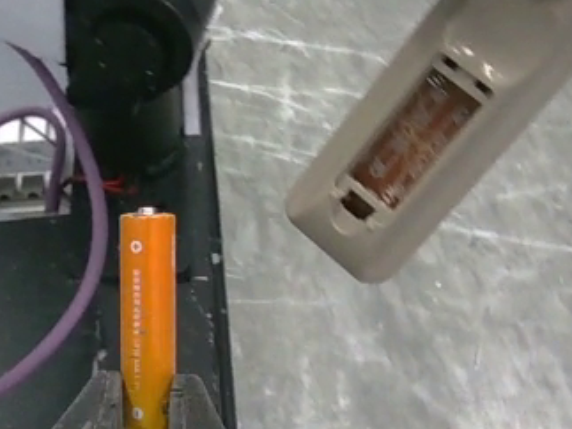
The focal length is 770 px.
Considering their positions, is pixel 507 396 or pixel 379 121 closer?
pixel 379 121

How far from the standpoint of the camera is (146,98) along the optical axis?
1.303 feet

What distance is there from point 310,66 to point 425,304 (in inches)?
8.19

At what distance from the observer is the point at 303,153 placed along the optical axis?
504 mm

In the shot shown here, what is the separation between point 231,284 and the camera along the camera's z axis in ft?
1.41

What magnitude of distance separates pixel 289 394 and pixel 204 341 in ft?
0.17

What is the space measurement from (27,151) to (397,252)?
0.29m

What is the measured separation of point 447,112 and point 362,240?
5.1 centimetres

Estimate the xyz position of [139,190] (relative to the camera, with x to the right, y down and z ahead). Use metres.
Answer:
(-0.089, -0.014, 0.456)

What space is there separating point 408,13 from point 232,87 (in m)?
0.16

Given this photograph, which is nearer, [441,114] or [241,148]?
[441,114]

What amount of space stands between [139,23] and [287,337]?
176 mm

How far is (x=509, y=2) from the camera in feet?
0.85

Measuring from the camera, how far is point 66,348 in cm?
38.7

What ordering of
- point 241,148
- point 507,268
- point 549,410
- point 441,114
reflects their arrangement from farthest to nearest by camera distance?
point 241,148 → point 507,268 → point 549,410 → point 441,114

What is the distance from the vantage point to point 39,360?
1.154 feet

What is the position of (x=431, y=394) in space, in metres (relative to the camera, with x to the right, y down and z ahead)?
(0.072, 0.091, 0.395)

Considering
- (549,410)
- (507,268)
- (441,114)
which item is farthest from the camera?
(507,268)

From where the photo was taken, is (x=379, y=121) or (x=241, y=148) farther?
(x=241, y=148)

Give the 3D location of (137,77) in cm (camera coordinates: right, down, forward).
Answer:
(-7.5, -6.8, 38.3)

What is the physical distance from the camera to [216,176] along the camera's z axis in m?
0.48

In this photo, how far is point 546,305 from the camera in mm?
438

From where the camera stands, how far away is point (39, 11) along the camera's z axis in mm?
370
